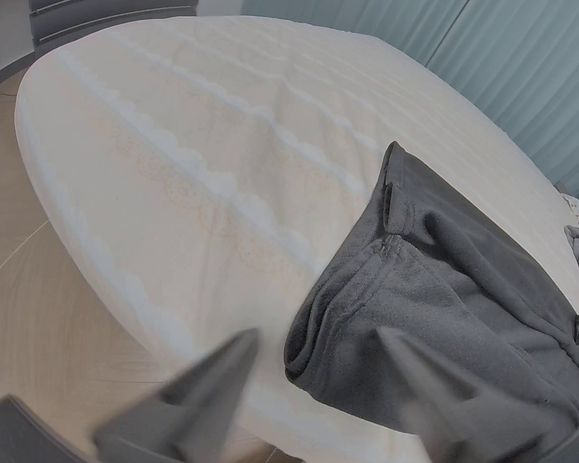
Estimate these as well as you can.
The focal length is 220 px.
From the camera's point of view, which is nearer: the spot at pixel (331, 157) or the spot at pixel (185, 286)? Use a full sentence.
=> Weighing the spot at pixel (331, 157) against the spot at pixel (185, 286) for camera distance, the nearer is the spot at pixel (185, 286).
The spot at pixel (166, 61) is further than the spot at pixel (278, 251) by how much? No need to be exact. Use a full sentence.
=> The spot at pixel (166, 61) is farther from the camera than the spot at pixel (278, 251) by 7 cm.
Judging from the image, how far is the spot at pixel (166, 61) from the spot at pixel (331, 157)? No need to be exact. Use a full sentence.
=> The actual distance between the spot at pixel (166, 61) and the spot at pixel (331, 157) is close to 21 cm.
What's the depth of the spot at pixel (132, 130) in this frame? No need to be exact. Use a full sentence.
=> The camera sees the spot at pixel (132, 130) at a depth of 13 cm.
